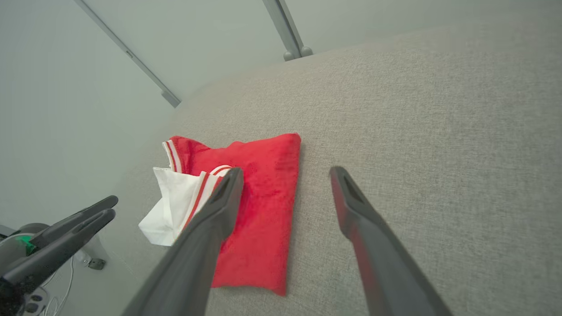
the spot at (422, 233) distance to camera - 16 cm
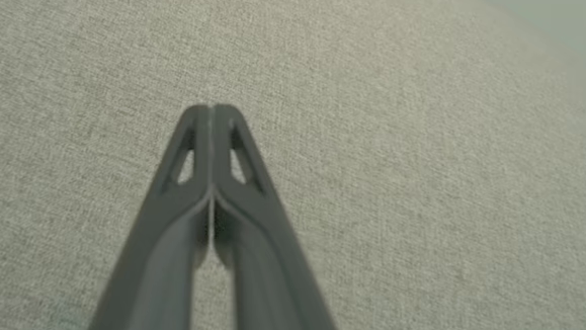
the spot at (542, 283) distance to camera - 26 cm
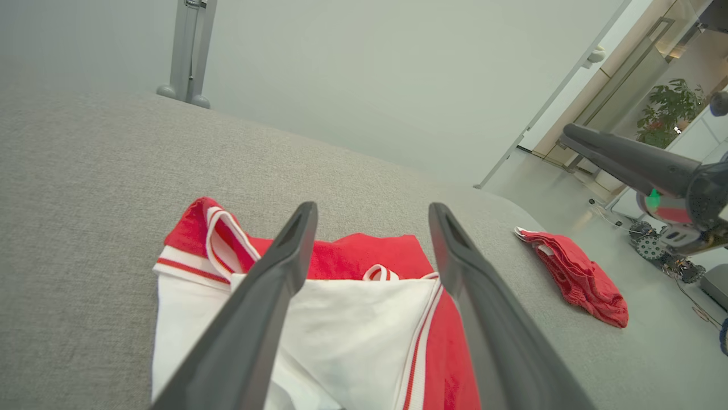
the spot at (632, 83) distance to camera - 305 cm
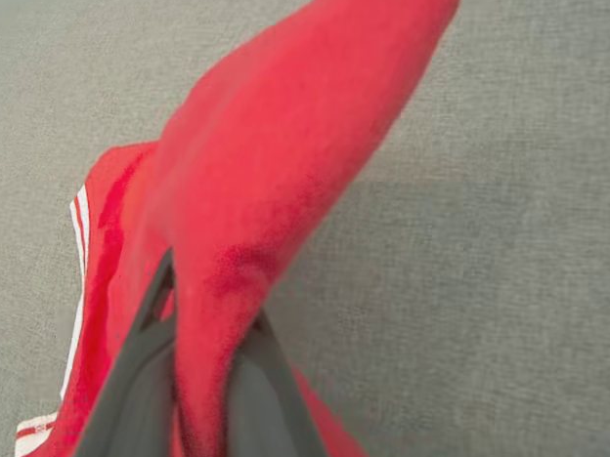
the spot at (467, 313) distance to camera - 18 cm
